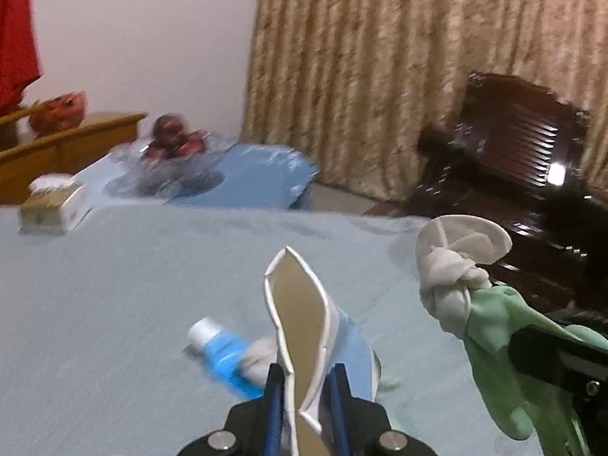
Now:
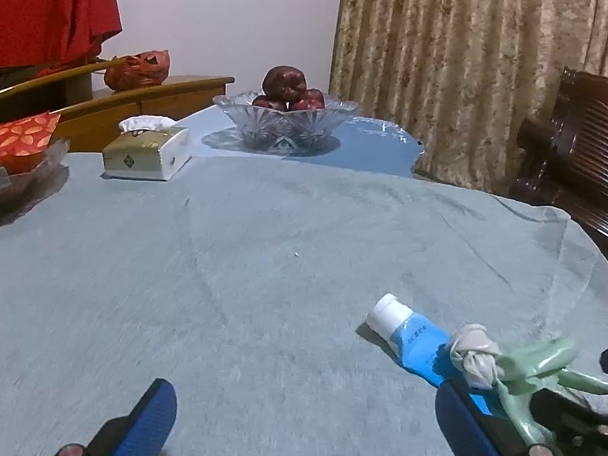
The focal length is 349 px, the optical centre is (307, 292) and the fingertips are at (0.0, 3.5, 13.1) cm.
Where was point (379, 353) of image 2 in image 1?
[193, 367]
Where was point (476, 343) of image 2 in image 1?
[255, 353]
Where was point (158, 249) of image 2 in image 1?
[54, 296]
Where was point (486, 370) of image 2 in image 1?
[260, 375]
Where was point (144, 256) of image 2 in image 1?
[44, 302]
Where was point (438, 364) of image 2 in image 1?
[236, 372]
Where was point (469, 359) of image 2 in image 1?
[247, 366]
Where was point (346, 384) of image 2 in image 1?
[164, 392]
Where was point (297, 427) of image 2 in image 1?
[112, 430]
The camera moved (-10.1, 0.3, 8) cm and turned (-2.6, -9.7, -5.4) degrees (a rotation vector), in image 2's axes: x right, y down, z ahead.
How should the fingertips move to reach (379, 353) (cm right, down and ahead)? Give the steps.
Same point in image 1: (193, 367)
Lens distortion: small
Corrected for the turn = (193, 367) rotated by (2.6, 9.7, 5.4) degrees = (251, 340)
Disparity in x = 251 - 379 = -128 px
Pixels from centre = 251 - 307 = -56 px
Depth = (focal length * move right - pixels from centre * move ahead) / disparity = (349 * (-10.1) - (-56) * 8) / (-128) = (-3524.9 - (-448)) / (-128) = -3076.9 / (-128) = 24.0 cm
Right of the camera = (x - centre x) * depth / focal length = (379 - 307) * 24.0 / 349 = 5.0 cm
Down from the camera = (y - centre y) * depth / focal length = (353 - 292) * 24.0 / 349 = 4.2 cm
Offset = (right, down, depth) - fingertips = (5.0, 4.2, 24.0) - (0.0, 3.5, 13.1) = (5.0, 0.7, 10.9) cm
Between the fingers? no
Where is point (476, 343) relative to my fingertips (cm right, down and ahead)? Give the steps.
Same point in image 1: (255, 353)
Lens distortion: too large to triangulate
Depth ≈ 19.6 cm
Right of the camera ≈ 10.4 cm
Down from the camera ≈ 3.1 cm
Offset = (right, down, depth) - fingertips = (10.4, 3.1, 19.6) - (0.0, 3.5, 13.1) = (10.4, -0.4, 6.5) cm
Between the fingers? no
